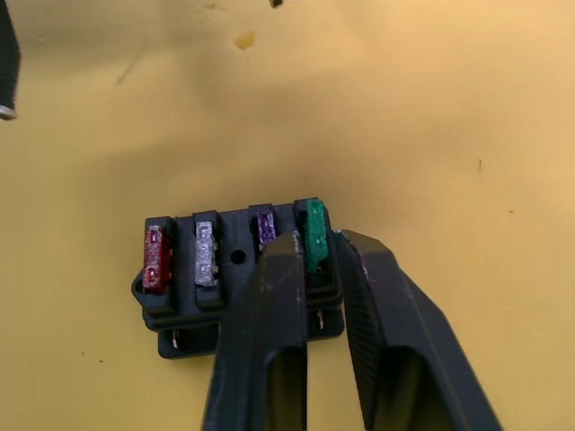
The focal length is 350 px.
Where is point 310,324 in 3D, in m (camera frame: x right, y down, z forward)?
(0.007, 0.036, 0.113)

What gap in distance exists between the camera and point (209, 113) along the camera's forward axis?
160 millimetres

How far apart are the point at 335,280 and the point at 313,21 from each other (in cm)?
14.1

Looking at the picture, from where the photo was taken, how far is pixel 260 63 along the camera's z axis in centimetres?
17.1

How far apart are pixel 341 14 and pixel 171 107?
0.100 metres

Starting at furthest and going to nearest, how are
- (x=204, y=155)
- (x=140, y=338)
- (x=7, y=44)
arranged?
(x=204, y=155) > (x=140, y=338) > (x=7, y=44)

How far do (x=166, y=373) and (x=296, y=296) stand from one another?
7.7cm

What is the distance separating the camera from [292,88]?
0.164m

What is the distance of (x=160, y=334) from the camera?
0.115 m

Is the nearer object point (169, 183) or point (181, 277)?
point (181, 277)

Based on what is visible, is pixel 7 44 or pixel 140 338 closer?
pixel 7 44

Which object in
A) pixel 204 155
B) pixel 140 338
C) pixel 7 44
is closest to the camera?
pixel 7 44

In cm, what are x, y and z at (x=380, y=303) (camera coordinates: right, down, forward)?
(1.7, 1.7, 6.6)

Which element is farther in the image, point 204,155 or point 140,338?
point 204,155

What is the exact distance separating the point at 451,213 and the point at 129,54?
0.170 metres

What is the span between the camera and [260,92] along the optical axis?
163mm

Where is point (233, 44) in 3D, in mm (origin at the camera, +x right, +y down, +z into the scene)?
(-28, -85, 177)

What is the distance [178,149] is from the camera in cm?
15.3

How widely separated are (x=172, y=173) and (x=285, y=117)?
0.180 ft

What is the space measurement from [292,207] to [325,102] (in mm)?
63

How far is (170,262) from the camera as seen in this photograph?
0.111 m

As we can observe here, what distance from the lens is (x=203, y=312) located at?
104 millimetres

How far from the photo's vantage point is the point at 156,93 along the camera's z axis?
6.53 inches
